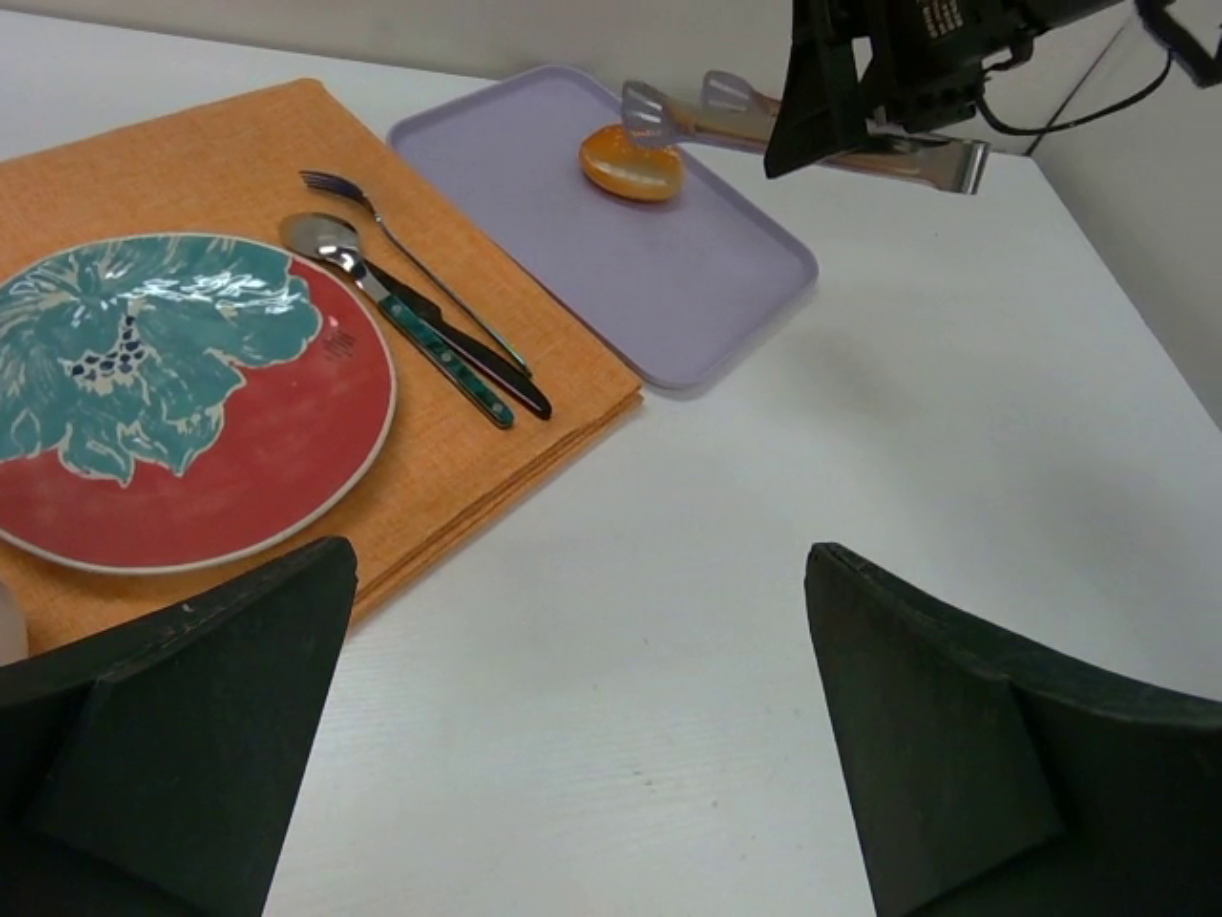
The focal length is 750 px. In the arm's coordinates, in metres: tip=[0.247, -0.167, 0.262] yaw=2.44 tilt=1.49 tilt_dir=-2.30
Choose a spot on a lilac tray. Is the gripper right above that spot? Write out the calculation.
Lilac tray: at (676, 281)
Going straight down, the gripper lands at: (441, 798)
Offset right in the image ≈ 0.129 m
Offset up in the image ≈ 0.367 m
Image right, in the arm's axes = (cos(yaw), sin(yaw)) = (cos(2.44), sin(2.44)) = (-0.764, 0.645)
Image up, in the arm's axes = (-sin(yaw), cos(yaw)) = (-0.645, -0.764)
Move = offset right × image right + offset up × image up = 0.129 × (-0.764, 0.645) + 0.367 × (-0.645, -0.764) = (-0.335, -0.197) m
Goal = tip + move = (0.247, -0.167) + (-0.335, -0.197) = (-0.088, -0.364) m
Length of the move = √((-0.335)² + (-0.197)²) = 0.389 m
Lined up (within 0.02 m)? 0.389 ≥ 0.02, so no
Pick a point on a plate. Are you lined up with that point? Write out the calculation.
Plate: at (197, 383)
Going straight down, the gripper lands at: (441, 798)
Offset right in the image ≈ -0.156 m
Offset up in the image ≈ 0.193 m
Image right, in the arm's axes = (cos(yaw), sin(yaw)) = (cos(2.44), sin(2.44)) = (-0.764, 0.645)
Image up, in the arm's axes = (-sin(yaw), cos(yaw)) = (-0.645, -0.764)
Move = offset right × image right + offset up × image up = -0.156 × (-0.764, 0.645) + 0.193 × (-0.645, -0.764) = (-0.005, -0.248) m
Goal = tip + move = (0.247, -0.167) + (-0.005, -0.248) = (0.242, -0.415) m
Length of the move = √((-0.005)² + (-0.248)²) = 0.248 m
Lined up (within 0.02 m)? 0.248 ≥ 0.02, so no
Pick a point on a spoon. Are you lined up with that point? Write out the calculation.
Spoon: at (319, 237)
Going straight down, the gripper lands at: (441, 798)
Offset right in the image ≈ -0.121 m
Offset up in the image ≈ 0.322 m
Image right, in the arm's axes = (cos(yaw), sin(yaw)) = (cos(2.44), sin(2.44)) = (-0.764, 0.645)
Image up, in the arm's axes = (-sin(yaw), cos(yaw)) = (-0.645, -0.764)
Move = offset right × image right + offset up × image up = -0.121 × (-0.764, 0.645) + 0.322 × (-0.645, -0.764) = (-0.115, -0.324) m
Goal = tip + move = (0.247, -0.167) + (-0.115, -0.324) = (0.132, -0.491) m
Length of the move = √((-0.115)² + (-0.324)²) = 0.344 m
Lined up (within 0.02 m)? 0.344 ≥ 0.02, so no
